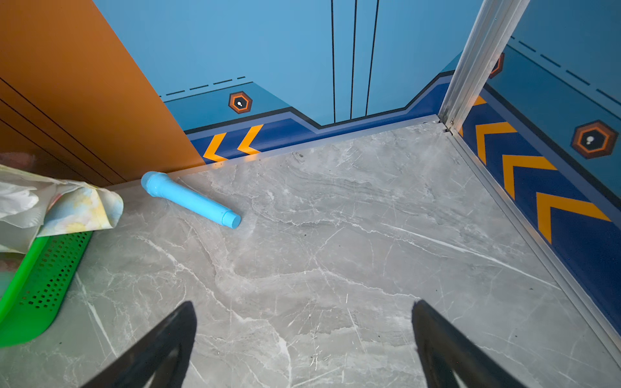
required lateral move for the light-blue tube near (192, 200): left
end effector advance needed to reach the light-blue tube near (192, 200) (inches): 12
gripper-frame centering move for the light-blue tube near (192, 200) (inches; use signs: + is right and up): (-8, -5)
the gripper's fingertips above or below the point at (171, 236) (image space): below
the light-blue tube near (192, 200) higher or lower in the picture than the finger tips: higher
